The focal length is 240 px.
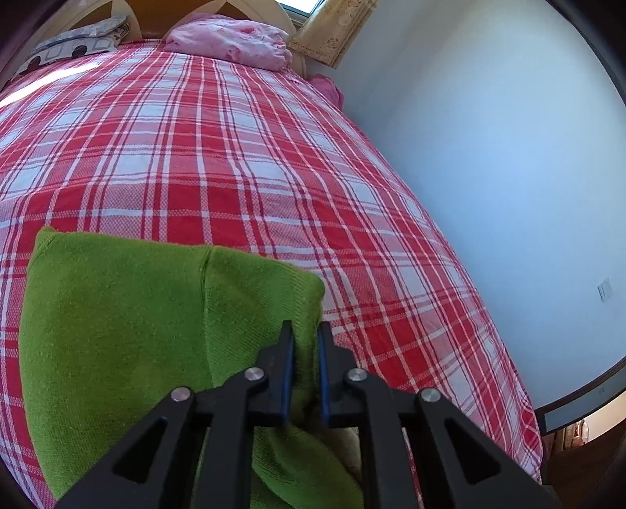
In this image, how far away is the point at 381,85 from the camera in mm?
1396

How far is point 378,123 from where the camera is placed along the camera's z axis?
1491 mm

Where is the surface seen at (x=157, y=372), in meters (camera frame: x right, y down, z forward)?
(-0.083, 0.059, 0.107)

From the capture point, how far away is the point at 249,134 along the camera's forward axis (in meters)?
0.34

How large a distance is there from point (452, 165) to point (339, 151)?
1.05m

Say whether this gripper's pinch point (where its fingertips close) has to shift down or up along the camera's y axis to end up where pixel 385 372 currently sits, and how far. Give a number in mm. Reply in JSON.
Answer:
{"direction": "down", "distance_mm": 70}

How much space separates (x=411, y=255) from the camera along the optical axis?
0.36 m

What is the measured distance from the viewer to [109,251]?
11.4cm

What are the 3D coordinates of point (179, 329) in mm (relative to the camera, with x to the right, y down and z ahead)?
(-69, 34, 116)

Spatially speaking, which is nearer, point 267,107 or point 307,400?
point 307,400

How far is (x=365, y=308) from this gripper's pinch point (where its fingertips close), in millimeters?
135

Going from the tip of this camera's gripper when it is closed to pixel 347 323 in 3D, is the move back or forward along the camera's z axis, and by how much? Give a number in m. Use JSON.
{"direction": "forward", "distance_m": 0.096}

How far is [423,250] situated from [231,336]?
0.38 metres

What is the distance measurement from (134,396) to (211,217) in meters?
0.17

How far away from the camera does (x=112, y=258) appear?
113 millimetres

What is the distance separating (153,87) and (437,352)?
0.69 meters

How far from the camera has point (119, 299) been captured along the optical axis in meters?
0.11

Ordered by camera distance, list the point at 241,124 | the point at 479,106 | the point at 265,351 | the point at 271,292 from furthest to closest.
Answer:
1. the point at 479,106
2. the point at 241,124
3. the point at 271,292
4. the point at 265,351

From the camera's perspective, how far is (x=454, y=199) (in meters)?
1.12

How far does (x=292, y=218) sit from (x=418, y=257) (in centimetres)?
22.6

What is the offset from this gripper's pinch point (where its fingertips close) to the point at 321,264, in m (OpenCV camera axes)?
(0.017, -0.038, 0.121)

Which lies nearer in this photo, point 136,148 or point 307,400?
point 307,400

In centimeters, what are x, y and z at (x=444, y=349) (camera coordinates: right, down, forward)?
(18.9, 11.1, 27.4)

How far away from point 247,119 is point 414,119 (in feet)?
4.58

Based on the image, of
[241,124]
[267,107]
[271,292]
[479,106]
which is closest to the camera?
[271,292]

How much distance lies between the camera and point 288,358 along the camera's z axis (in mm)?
87

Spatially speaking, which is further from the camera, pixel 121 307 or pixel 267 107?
pixel 267 107
